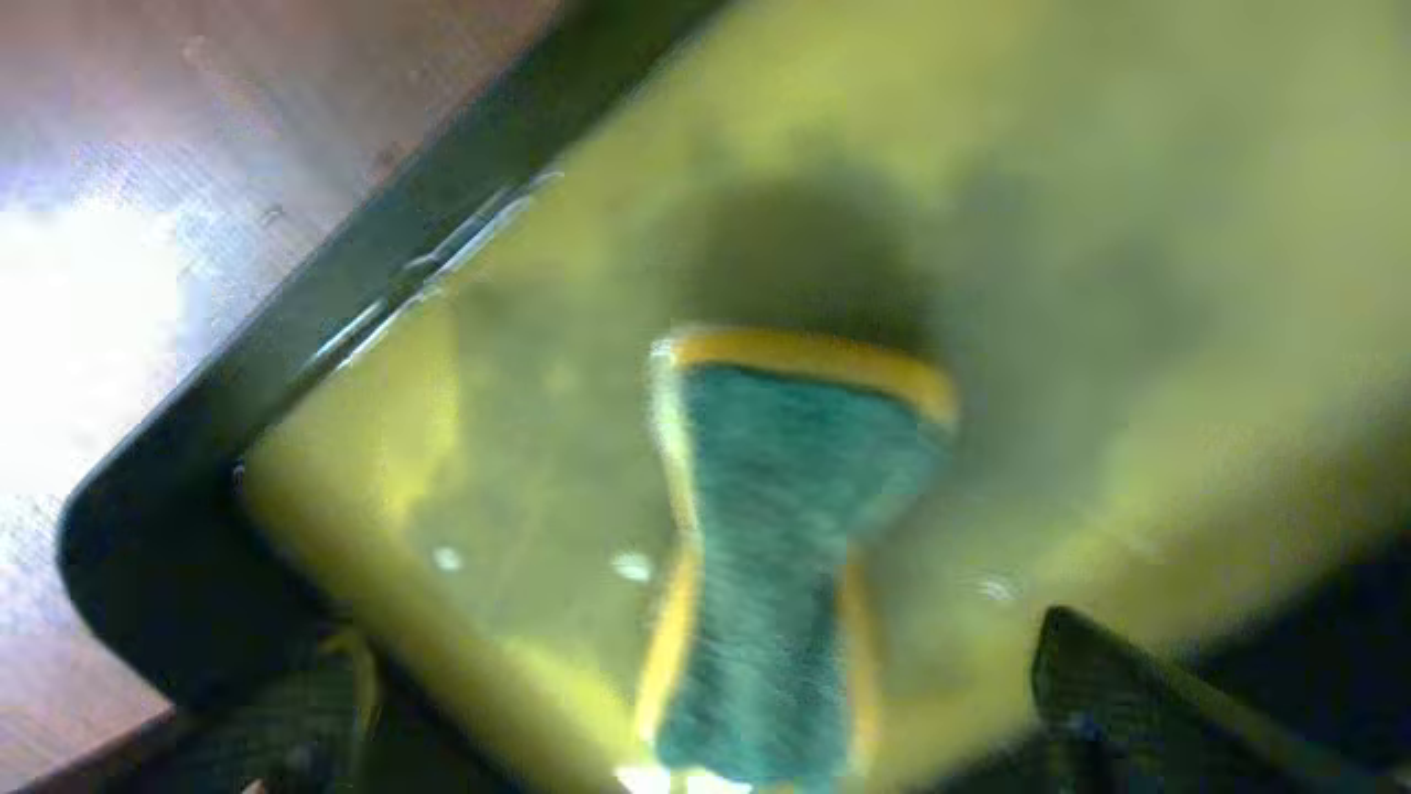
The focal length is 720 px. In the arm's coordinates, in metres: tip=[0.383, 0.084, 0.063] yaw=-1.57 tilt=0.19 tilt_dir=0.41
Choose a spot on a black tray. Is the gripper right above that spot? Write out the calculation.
Black tray: at (331, 331)
Where the gripper would land: (719, 516)
Error right in the picture ≈ -0.081 m
Error up in the picture ≈ 0.031 m
Picture right, in the arm's axes = (cos(yaw), sin(yaw)) = (cos(-1.57), sin(-1.57)) = (0.001, -1.000)
Picture up, in the arm's axes = (-sin(yaw), cos(yaw)) = (1.000, 0.001)
Move = error right · picture right + error up · picture up = -0.081 · (0.001, -1.000) + 0.031 · (1.000, 0.001) = (0.031, 0.081) m
Goal = tip + move = (0.383, 0.084) + (0.031, 0.081) = (0.414, 0.165) m
Distance to move = √(0.031² + 0.081²) = 0.087 m
Lined up (within 0.02 m)? 0.087 ≥ 0.02, so no
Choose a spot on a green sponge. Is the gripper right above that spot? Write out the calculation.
Green sponge: at (783, 530)
Where the gripper would land: (719, 516)
Error right in the picture ≈ 0.012 m
Error up in the picture ≈ -0.002 m
Picture right, in the arm's axes = (cos(yaw), sin(yaw)) = (cos(-1.57), sin(-1.57)) = (0.001, -1.000)
Picture up, in the arm's axes = (-sin(yaw), cos(yaw)) = (1.000, 0.001)
Move = error right · picture right + error up · picture up = 0.012 · (0.001, -1.000) + (-0.002) · (1.000, 0.001) = (-0.002, -0.012) m
Goal = tip + move = (0.383, 0.084) + (-0.002, -0.012) = (0.381, 0.072) m
Distance to move = √((-0.002)² + (-0.012)²) = 0.012 m
Lined up (within 0.02 m)? 0.012 < 0.02, so yes
